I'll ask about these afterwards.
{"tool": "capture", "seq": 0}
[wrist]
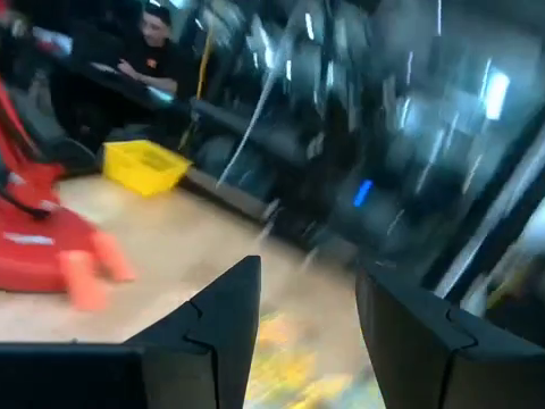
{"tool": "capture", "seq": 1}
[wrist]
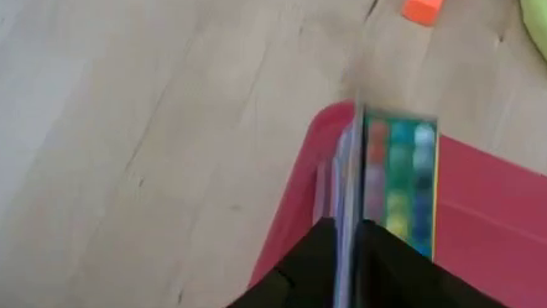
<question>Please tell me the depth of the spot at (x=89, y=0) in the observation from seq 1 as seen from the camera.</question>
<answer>0.254m</answer>
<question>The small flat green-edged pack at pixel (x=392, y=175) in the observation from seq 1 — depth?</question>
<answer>0.128m</answer>
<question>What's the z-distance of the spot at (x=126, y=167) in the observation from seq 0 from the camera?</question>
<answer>0.645m</answer>
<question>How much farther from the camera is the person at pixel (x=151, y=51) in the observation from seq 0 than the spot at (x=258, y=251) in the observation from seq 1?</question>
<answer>2.355m</answer>
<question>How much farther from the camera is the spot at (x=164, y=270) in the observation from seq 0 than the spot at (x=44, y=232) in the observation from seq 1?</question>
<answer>0.259m</answer>
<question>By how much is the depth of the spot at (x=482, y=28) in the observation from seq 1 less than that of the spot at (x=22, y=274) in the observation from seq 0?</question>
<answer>0.069m</answer>
